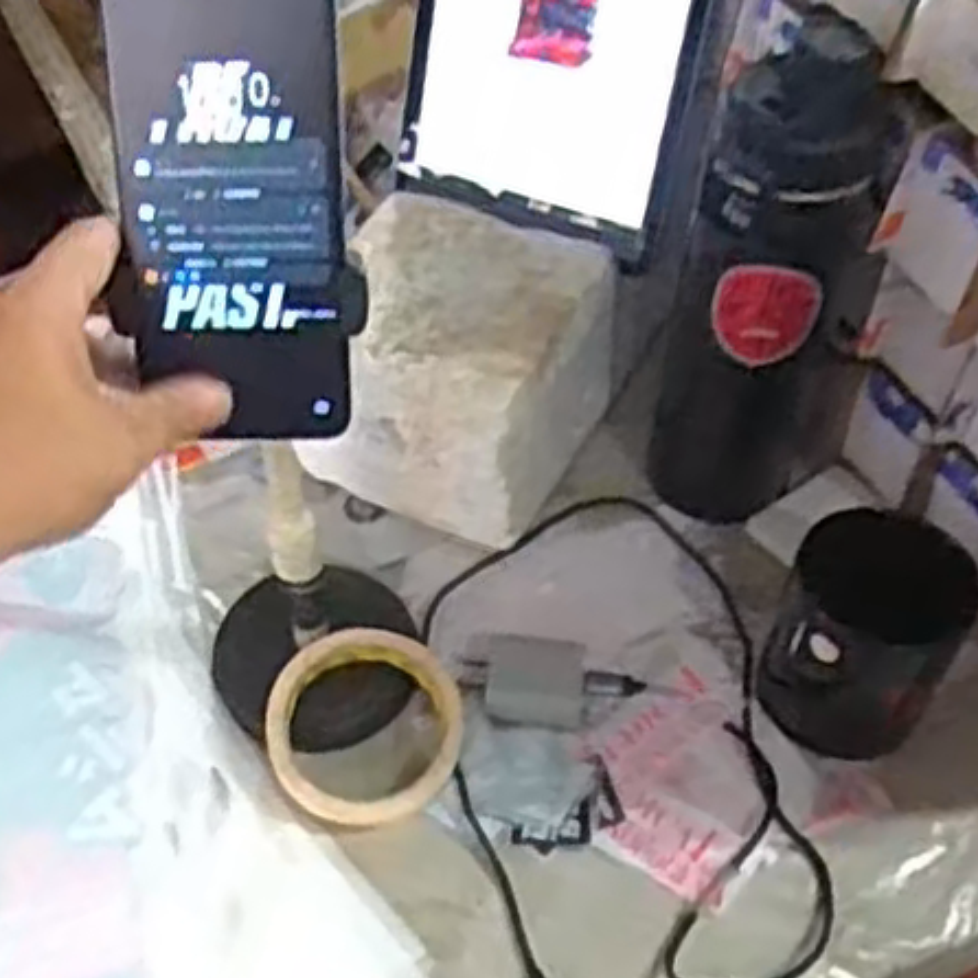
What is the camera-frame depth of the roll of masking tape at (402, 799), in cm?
69.1
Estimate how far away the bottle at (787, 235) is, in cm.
68.7
